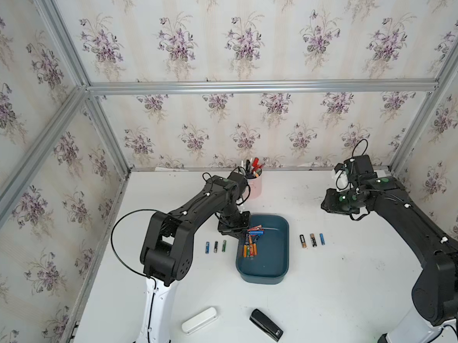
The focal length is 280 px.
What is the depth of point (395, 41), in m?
0.890
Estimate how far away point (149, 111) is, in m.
1.052
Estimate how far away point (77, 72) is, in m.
0.896
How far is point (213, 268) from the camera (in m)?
0.941
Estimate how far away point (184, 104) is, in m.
1.042
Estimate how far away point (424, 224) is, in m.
0.526
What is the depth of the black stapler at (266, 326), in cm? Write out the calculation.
Edge pixels: (251, 313), (280, 338)
Actual size ≈ 10.4 cm
Apparent size = √((280 - 251)² + (338 - 313)²) = 38 px
Depth = focal length · actual size / apparent size = 280 · 10.4 / 38 = 76.6 cm
